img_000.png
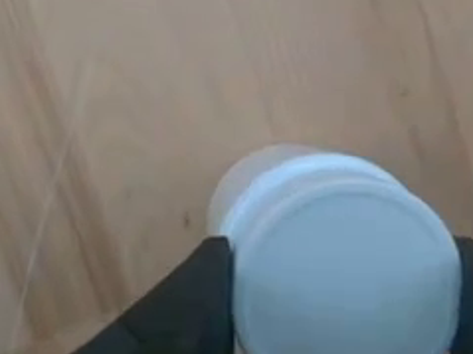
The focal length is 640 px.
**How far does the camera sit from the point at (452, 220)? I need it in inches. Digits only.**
7

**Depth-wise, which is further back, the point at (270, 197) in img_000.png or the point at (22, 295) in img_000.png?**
point at (22, 295) in img_000.png

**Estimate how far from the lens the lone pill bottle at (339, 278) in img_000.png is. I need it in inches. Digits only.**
4

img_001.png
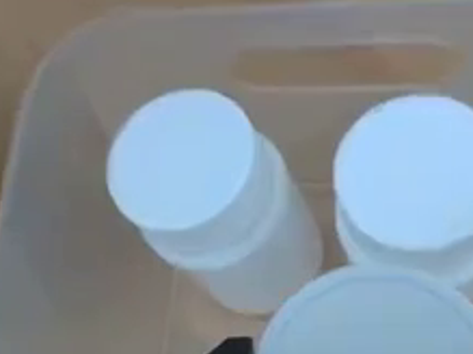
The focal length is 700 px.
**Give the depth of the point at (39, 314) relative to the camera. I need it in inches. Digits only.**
9

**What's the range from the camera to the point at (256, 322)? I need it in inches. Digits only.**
8

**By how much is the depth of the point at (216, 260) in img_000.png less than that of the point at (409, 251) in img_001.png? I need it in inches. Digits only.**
2

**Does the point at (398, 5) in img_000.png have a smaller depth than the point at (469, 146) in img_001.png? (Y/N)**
N

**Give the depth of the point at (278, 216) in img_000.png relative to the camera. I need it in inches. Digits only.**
4

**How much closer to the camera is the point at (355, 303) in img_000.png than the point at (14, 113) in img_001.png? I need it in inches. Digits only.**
7

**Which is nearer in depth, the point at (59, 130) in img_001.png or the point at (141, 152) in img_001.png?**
point at (141, 152) in img_001.png

